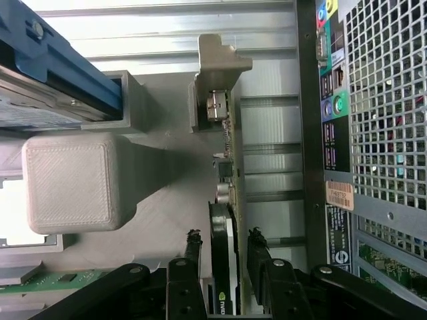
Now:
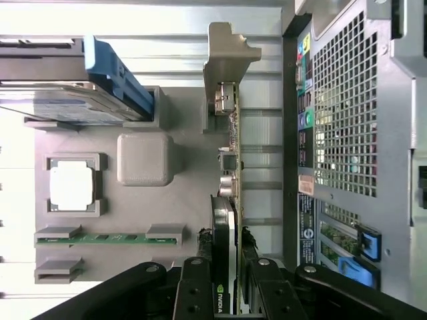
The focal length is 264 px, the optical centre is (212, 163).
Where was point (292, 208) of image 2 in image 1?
[319, 224]
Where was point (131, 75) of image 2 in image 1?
[65, 45]
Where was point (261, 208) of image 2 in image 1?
[277, 225]
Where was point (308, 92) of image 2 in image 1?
[337, 68]
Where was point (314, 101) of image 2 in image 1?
[349, 79]
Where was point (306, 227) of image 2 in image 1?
[338, 249]
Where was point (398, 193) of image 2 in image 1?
out of view
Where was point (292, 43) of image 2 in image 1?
[308, 7]
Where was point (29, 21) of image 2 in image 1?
out of view
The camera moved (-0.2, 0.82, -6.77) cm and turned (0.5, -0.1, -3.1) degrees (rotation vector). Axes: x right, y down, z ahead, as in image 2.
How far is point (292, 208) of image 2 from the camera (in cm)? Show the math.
In image 1: (319, 224)
Lens distortion: small
With the camera's turn undone = (319, 224) rotated by (-0.5, 0.1, 3.1) degrees = (316, 232)
Parallax in x = 316 − 292 = 24 px
Pixels from centre = 316 − 212 = 104 px
Depth = (focal length × move right − pixels from centre × move ahead) ÷ parallax = (264 × (-0.2) − 104 × (-6.77)) ÷ 24 = (-52.8 − (-704.08)) ÷ 24 = 651.28 ÷ 24 = 27.1 cm
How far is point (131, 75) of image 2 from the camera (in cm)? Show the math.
In image 1: (65, 45)
Lens distortion: small
With the camera's turn undone = (65, 45) rotated by (-0.5, 0.1, 3.1) degrees = (73, 40)
Parallax in x = 73 − 131 = -58 px
Pixels from centre = 73 − 212 = -139 px
Depth = (focal length × move right − pixels from centre × move ahead) ÷ parallax = (264 × (-0.2) − (-139) × (-6.77)) ÷ (-58) = (-52.8 − 941.03) ÷ (-58) = -993.83 ÷ (-58) = 17.1 cm
